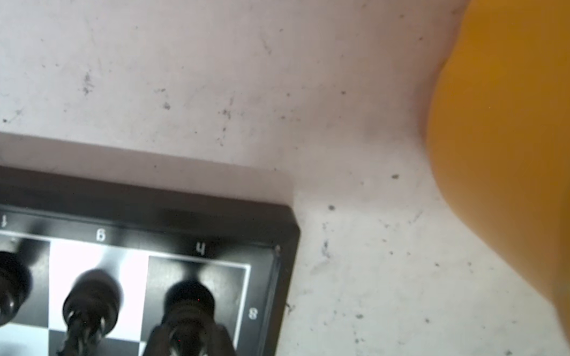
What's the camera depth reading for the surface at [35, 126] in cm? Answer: 10.5
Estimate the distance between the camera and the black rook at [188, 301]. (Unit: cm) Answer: 11.6
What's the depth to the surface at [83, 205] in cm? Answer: 10.1
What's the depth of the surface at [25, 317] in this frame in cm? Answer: 10.9
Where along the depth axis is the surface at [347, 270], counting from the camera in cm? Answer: 14.6
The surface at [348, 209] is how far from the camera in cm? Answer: 13.8
